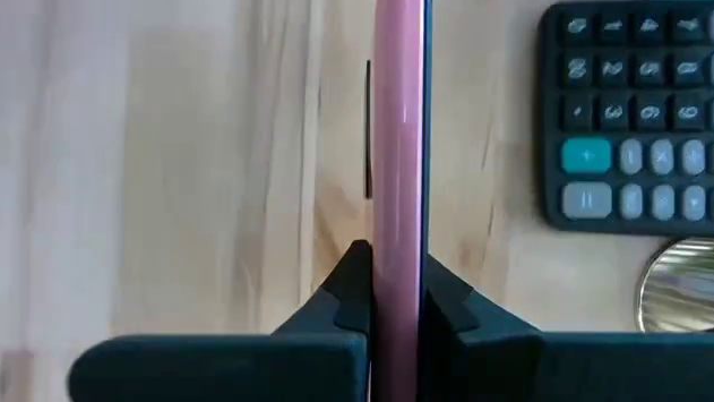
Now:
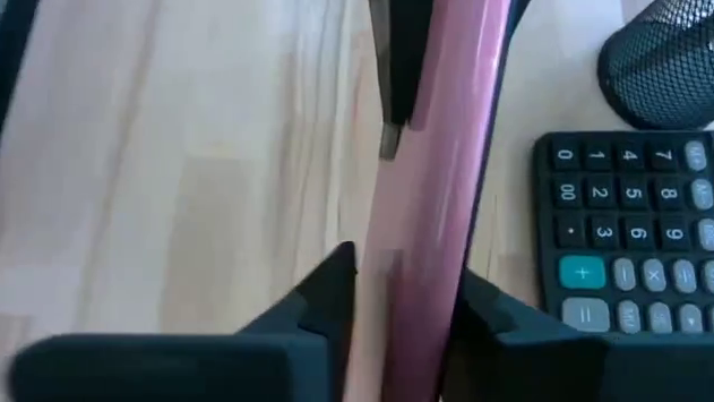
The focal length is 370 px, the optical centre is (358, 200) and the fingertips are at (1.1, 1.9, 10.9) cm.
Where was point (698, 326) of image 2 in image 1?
[700, 208]
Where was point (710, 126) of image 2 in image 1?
out of view
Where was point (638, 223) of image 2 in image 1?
[651, 101]
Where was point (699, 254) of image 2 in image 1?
[712, 134]
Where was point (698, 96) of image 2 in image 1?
out of view
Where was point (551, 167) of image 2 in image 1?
[560, 41]
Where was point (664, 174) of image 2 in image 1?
[683, 47]
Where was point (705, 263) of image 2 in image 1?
out of view
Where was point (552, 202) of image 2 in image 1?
[558, 82]
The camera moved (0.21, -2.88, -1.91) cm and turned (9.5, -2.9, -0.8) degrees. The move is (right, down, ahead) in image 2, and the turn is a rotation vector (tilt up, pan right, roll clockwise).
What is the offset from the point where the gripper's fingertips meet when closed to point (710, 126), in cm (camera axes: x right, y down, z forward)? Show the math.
In image 1: out of view, so can't triangulate
Depth by eye: about 21.7 cm
Right of the camera: about 20.9 cm
Down from the camera: about -4.4 cm
Offset = (right, down, depth) - fingertips = (20.9, -4.4, 21.7) - (1.1, 1.9, 10.9) = (19.8, -6.3, 10.8) cm
Would the fingertips close on that exact spot? no
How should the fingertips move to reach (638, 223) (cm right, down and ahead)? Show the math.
In image 1: (651, 101)
Lens distortion: small
Corrected for the turn = (651, 101) rotated by (-9.5, 2.9, 0.8) degrees = (674, 166)
Disparity in y = 166 - 223 = -57 px
Pixels from centre = 166 - 200 = -34 px
Depth = (focal length * move down - pixels from centre * move ahead) / disparity = (370 * (-2.88) - (-34) * (-1.91)) / (-57) = (-1065.6 - 64.94) / (-57) = -1130.54 / (-57) = 19.8 cm
Right of the camera: about 15.3 cm
Down from the camera: about 1.3 cm
Offset = (right, down, depth) - fingertips = (15.3, 1.3, 19.8) - (1.1, 1.9, 10.9) = (14.2, -0.6, 8.9) cm
Would the fingertips close on that exact spot? no
